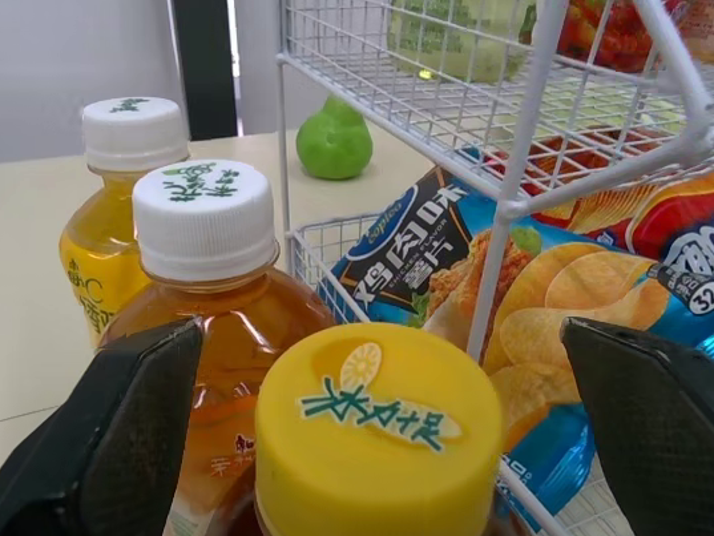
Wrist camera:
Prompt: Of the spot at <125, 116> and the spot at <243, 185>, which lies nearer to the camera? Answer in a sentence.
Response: Comparing how far the spot at <125, 116> and the spot at <243, 185> are from the camera, the nearer is the spot at <243, 185>.

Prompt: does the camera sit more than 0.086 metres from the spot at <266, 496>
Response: no

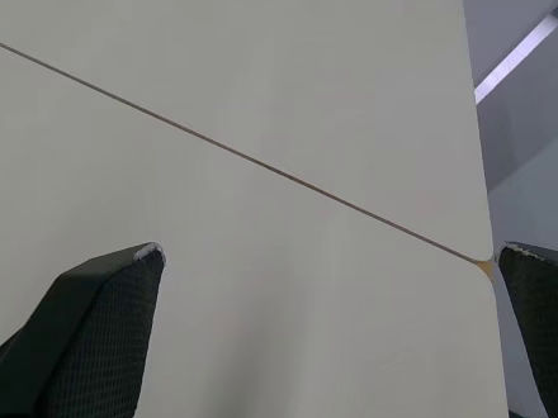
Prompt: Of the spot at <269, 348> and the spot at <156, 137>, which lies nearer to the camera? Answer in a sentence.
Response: Comparing how far the spot at <269, 348> and the spot at <156, 137> are from the camera, the nearer is the spot at <269, 348>.

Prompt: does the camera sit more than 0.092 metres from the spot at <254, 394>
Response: yes

